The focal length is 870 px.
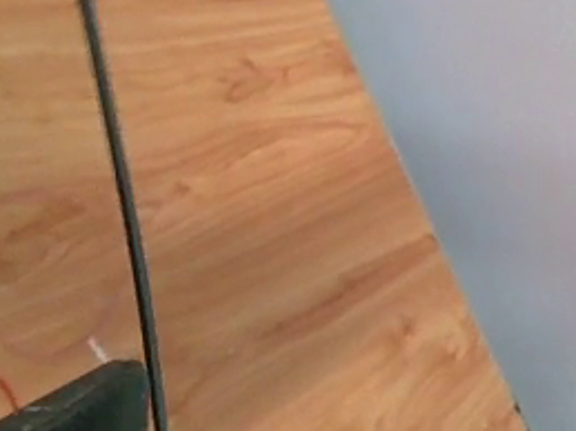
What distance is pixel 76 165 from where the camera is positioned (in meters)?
0.528

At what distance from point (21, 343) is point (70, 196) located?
3.76 inches

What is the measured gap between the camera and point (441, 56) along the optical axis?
796mm

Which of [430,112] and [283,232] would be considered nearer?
[283,232]

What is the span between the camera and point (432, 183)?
2.720ft

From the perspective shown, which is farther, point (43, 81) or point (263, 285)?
point (263, 285)

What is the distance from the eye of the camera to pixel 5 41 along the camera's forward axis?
525 millimetres

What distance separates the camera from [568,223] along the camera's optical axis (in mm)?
759

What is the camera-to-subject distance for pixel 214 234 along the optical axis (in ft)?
1.927

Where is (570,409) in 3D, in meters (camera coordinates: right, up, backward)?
(0.271, -0.186, -0.799)

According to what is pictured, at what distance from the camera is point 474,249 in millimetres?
819

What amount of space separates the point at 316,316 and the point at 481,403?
0.210 metres

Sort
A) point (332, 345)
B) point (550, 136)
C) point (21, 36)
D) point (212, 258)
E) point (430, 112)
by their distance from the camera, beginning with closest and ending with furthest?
point (21, 36), point (212, 258), point (332, 345), point (550, 136), point (430, 112)

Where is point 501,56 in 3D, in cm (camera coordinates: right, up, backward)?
(18.9, 14.0, -76.2)

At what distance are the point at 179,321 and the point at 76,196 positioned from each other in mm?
95

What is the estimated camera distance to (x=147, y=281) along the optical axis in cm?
51.9

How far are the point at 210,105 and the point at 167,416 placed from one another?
230 millimetres

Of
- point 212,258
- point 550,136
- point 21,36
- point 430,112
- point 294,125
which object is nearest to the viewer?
point 21,36

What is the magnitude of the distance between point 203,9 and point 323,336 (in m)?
0.256

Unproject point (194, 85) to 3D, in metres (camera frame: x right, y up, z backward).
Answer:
(-0.063, 0.090, -0.628)

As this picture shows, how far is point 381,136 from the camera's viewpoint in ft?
2.563

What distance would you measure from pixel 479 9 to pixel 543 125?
11.7cm

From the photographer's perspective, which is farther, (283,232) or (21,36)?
(283,232)
